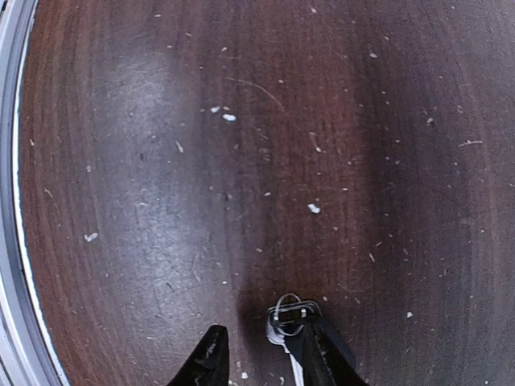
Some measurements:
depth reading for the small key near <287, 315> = 4 in
